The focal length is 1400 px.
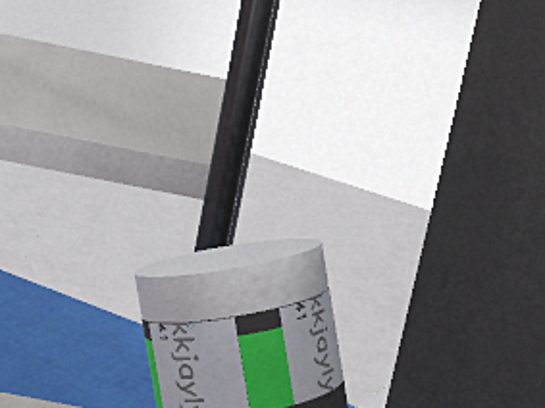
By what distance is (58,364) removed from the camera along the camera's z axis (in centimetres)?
99.2

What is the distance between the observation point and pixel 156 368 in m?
0.46

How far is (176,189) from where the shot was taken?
2.115 ft

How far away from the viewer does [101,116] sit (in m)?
0.69
